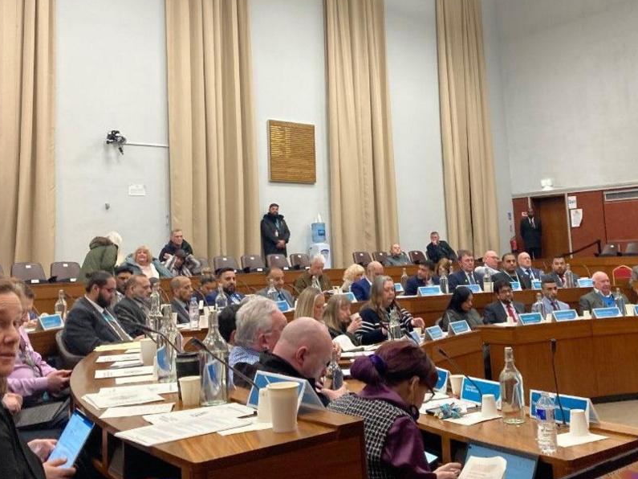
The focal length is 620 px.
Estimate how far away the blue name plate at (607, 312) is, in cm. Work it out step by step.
Edges: (591, 314), (621, 311)
True span ≈ 26.0 cm
Apparent span = √((621 - 591)² + (314 - 311)²) = 30 px
Depth = focal length · true span / apparent span = 620 · 26.0 / 30 = 537.3 cm
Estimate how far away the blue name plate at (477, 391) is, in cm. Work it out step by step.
Edges: (461, 388), (500, 394)
True span ≈ 17.2 cm
Apparent span = √((500 - 461)² + (394 - 388)²) = 39 px
Depth = focal length · true span / apparent span = 620 · 17.2 / 39 = 273.4 cm
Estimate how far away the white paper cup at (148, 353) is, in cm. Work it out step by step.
Edges: (147, 338), (150, 365)
True span ≈ 13.3 cm
Apparent span = √((150 - 147)² + (365 - 338)²) = 27 px
Depth = focal length · true span / apparent span = 620 · 13.3 / 27 = 305.4 cm
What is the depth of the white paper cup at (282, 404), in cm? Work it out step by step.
Edges: (281, 381), (284, 432)
True span ≈ 12.3 cm
Apparent span = √((284 - 281)² + (432 - 381)²) = 51 px
Depth = focal length · true span / apparent span = 620 · 12.3 / 51 = 149.5 cm
